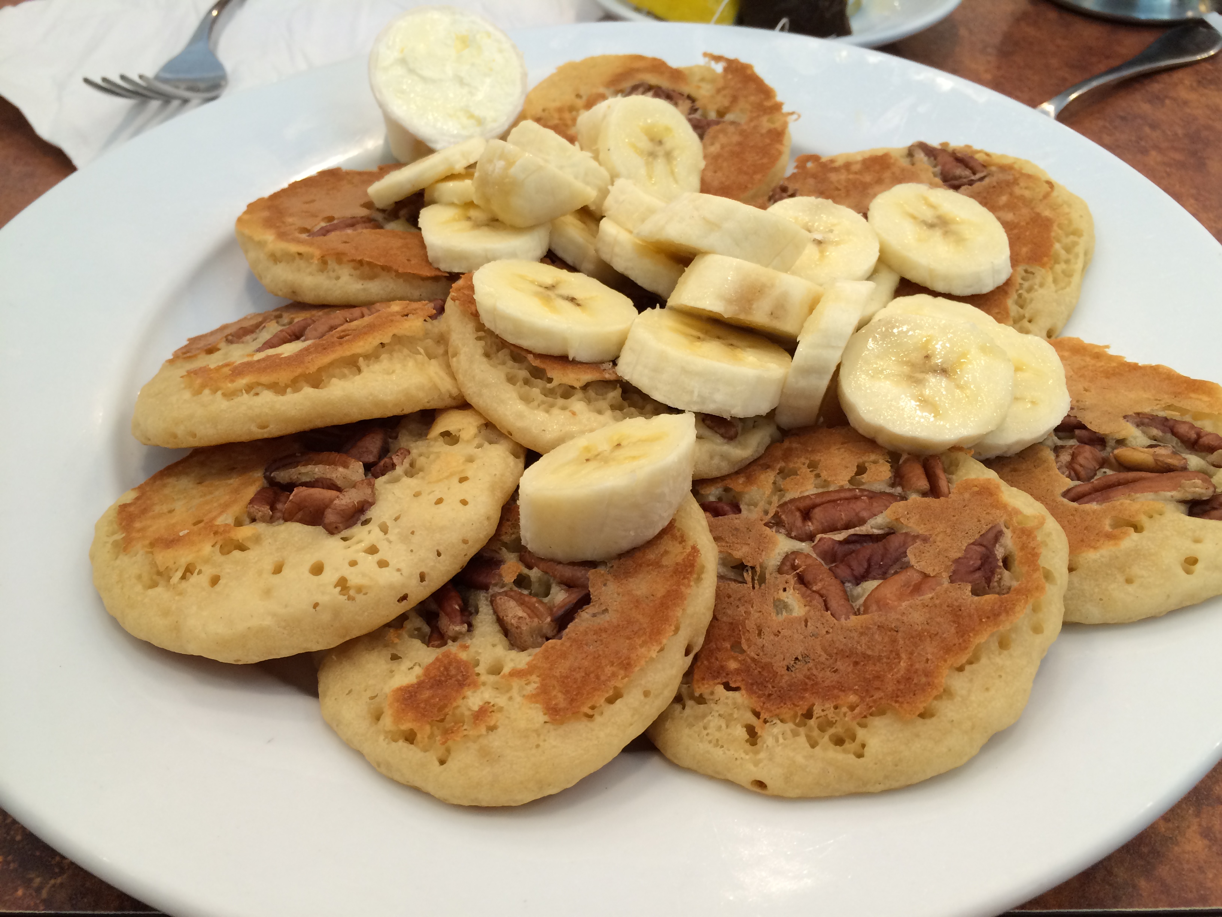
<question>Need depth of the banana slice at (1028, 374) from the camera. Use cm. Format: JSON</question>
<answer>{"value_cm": 24.3}</answer>
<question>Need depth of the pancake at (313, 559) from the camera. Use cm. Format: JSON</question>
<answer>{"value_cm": 21.4}</answer>
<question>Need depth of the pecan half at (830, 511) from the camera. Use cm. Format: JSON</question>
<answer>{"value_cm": 22.5}</answer>
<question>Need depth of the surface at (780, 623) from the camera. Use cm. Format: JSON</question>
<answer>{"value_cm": 21.3}</answer>
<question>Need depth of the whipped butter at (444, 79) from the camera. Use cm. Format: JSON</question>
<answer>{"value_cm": 31.4}</answer>
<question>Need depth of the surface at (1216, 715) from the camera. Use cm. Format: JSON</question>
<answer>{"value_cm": 19.7}</answer>
